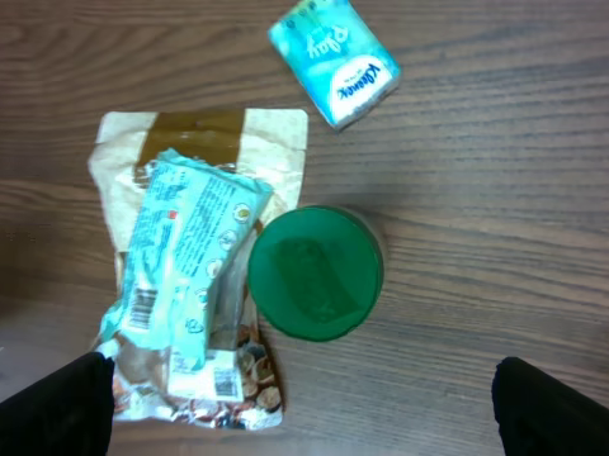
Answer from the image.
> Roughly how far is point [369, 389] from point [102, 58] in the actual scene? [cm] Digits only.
31.3
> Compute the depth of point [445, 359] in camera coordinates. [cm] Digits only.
26.5
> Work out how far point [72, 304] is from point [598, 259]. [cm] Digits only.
37.5
